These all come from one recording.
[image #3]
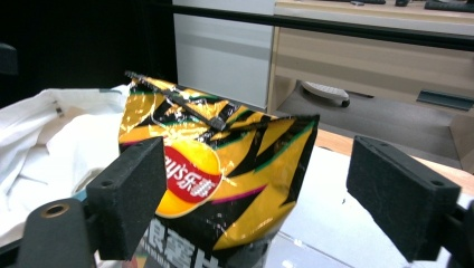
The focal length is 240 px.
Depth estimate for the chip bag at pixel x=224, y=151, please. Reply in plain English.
That's 0.17 metres.

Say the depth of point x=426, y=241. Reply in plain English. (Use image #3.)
The depth is 0.06 metres.

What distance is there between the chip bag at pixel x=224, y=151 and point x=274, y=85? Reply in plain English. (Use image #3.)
Roughly 1.51 metres.

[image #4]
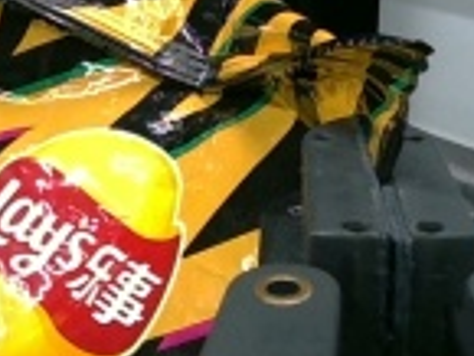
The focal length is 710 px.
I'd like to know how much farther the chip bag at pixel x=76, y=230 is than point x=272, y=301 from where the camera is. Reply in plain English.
The chip bag at pixel x=76, y=230 sits 0.09 metres further back.

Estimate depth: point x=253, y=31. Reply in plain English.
Maybe 0.17 metres.

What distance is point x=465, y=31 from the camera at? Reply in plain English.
I'd say 1.61 metres.

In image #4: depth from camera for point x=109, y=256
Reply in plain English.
About 0.16 metres.

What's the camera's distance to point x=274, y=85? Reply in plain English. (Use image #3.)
About 1.61 metres.

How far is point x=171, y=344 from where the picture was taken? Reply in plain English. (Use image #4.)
About 0.15 metres.

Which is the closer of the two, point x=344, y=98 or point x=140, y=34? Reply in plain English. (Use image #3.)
Point x=140, y=34, by the look of it.

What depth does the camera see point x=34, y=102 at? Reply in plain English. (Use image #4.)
Point x=34, y=102 sits about 0.17 metres away.

